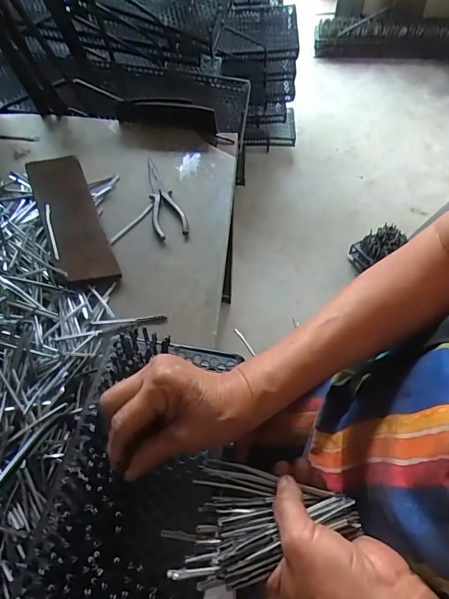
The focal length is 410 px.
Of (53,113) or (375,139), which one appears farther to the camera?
(375,139)

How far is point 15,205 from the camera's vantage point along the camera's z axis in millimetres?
662

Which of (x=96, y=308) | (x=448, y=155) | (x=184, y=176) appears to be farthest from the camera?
(x=448, y=155)

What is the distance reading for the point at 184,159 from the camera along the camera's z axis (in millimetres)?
715

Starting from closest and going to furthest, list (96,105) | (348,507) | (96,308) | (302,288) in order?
(348,507)
(96,308)
(96,105)
(302,288)

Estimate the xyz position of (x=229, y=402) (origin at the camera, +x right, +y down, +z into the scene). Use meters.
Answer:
(0.004, 0.077, 0.309)

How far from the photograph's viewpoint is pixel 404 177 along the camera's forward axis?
4.630 feet

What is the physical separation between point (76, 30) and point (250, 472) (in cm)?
99.2

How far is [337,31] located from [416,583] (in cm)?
199.6

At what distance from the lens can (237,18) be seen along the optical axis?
3.687ft

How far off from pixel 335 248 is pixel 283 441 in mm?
900

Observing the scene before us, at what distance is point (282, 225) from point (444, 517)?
112.8 cm

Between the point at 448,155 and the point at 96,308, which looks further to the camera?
the point at 448,155

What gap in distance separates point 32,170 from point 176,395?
0.535 metres

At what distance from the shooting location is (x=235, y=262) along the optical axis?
1232mm

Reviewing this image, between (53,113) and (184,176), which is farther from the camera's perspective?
(53,113)

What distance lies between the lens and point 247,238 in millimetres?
1287

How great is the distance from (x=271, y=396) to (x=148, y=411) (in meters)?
0.095

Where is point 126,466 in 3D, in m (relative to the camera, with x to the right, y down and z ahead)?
(-0.074, 0.125, 0.311)

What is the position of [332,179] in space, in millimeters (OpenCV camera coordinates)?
(373, -416, 1428)

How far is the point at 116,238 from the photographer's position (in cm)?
62.9

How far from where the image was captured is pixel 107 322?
1.794 ft

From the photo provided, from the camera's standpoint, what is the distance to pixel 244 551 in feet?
0.911
